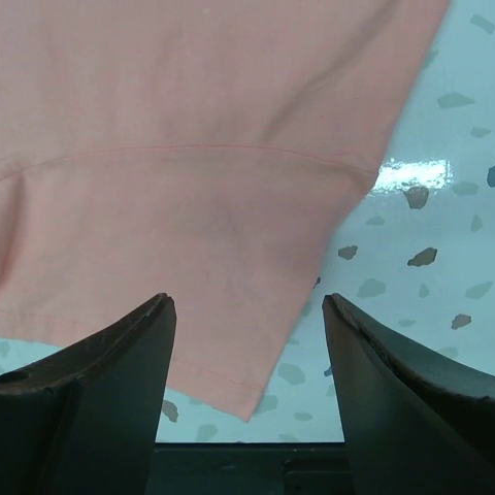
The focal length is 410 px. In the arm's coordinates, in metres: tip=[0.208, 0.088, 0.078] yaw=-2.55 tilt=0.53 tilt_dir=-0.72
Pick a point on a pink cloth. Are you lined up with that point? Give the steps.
Pink cloth: pixel (125, 152)
Spot straight below the gripper: (269, 240)
Offset right in the image ≈ -0.074 m
Offset up in the image ≈ 0.045 m
Image right, in the arm's axes = (cos(yaw), sin(yaw)) = (cos(-2.55), sin(-2.55)) = (-0.830, -0.558)
Image up, in the arm's axes = (-sin(yaw), cos(yaw)) = (0.558, -0.830)
Move = offset right × image right + offset up × image up = -0.074 × (-0.830, -0.558) + 0.045 × (0.558, -0.830) = (0.087, 0.004) m
Goal = tip + move = (0.208, 0.088) + (0.087, 0.004) = (0.295, 0.092) m
Length of the move = √(0.087² + 0.004²) = 0.087 m
Lined up (within 0.02 m)? 0.087 ≥ 0.02, so no
